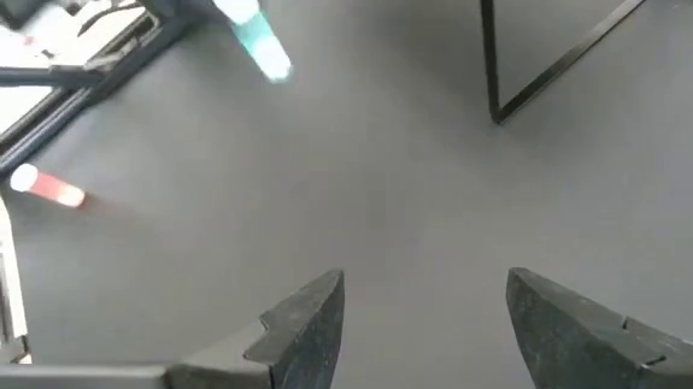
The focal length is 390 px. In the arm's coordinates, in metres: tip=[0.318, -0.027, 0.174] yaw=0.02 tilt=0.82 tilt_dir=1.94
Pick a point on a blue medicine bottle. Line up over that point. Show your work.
Blue medicine bottle: at (258, 42)
Where the gripper would land: (494, 339)
Error right in the image ≈ -0.118 m
Error up in the image ≈ 0.179 m
Image right, in the arm's axes = (cos(yaw), sin(yaw)) = (cos(0.02), sin(0.02)) = (1.000, 0.020)
Image up, in the arm's axes = (-sin(yaw), cos(yaw)) = (-0.020, 1.000)
Move = error right × image right + error up × image up = -0.118 × (1.000, 0.020) + 0.179 × (-0.020, 1.000) = (-0.122, 0.177) m
Goal = tip + move = (0.318, -0.027) + (-0.122, 0.177) = (0.196, 0.150) m
Length of the move = √((-0.122)² + 0.177²) = 0.215 m
Lined up already (within 0.02 m)? 0.215 ≥ 0.02, so no
